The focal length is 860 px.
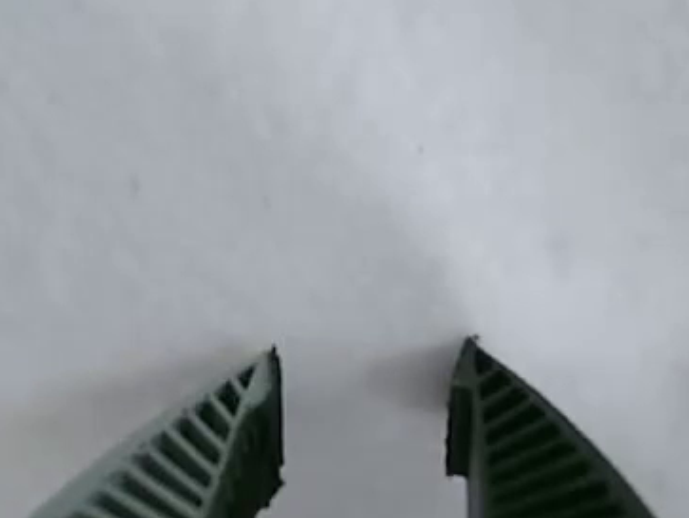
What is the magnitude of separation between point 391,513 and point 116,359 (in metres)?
0.048

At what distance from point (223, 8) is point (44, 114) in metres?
0.030

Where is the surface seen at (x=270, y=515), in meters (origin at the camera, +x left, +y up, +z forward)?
(0.011, -0.039, 0.133)

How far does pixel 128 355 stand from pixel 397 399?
41mm

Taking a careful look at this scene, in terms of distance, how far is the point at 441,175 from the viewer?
0.124 metres

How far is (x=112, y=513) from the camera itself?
0.301ft

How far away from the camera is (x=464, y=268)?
0.415 feet

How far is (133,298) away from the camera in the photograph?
127mm

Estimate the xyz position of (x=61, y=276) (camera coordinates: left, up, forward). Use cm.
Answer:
(4.2, -0.3, 12.6)

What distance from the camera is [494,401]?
10.7cm

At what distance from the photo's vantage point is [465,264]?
126 millimetres

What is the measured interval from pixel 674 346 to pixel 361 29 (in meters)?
0.066

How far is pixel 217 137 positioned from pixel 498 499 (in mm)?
63

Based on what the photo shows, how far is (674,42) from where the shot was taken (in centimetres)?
12.1

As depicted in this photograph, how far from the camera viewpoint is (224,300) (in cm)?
12.7

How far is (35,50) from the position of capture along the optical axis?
0.120m

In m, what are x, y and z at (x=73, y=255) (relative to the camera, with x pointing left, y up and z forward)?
(0.040, 0.001, 0.126)
